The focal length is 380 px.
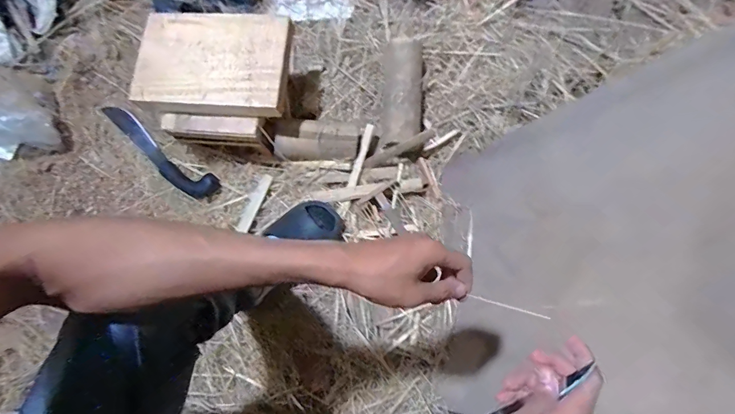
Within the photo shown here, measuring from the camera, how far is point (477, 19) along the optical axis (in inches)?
33.99

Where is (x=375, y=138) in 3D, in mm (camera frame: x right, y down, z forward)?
(17, -146, 824)

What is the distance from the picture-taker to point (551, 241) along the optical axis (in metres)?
0.593

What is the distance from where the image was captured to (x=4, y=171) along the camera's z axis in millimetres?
832

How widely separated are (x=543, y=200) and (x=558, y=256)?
0.322 feet

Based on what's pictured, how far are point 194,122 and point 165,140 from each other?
0.153 meters

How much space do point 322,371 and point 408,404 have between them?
0.176 meters

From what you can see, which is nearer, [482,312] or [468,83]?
[482,312]

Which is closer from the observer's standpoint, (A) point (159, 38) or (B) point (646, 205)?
(B) point (646, 205)

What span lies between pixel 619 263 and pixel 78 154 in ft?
3.434

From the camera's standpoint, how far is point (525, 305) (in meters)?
0.601

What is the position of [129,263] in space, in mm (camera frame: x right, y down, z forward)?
(-174, 41, 280)

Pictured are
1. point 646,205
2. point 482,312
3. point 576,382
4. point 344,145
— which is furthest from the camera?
point 344,145

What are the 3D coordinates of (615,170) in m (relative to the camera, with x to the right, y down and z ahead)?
(0.346, -0.050, 0.534)

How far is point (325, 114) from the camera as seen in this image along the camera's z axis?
2.828 feet

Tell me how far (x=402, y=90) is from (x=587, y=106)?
351 mm

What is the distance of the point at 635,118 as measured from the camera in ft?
1.708

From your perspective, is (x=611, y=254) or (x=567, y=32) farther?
(x=567, y=32)

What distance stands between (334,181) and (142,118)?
1.563ft

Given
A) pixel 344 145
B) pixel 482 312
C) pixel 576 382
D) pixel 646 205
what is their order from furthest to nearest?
pixel 344 145 > pixel 482 312 > pixel 646 205 > pixel 576 382

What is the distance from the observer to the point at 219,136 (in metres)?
0.756

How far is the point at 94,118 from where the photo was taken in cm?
87.1

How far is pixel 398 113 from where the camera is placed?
798 millimetres
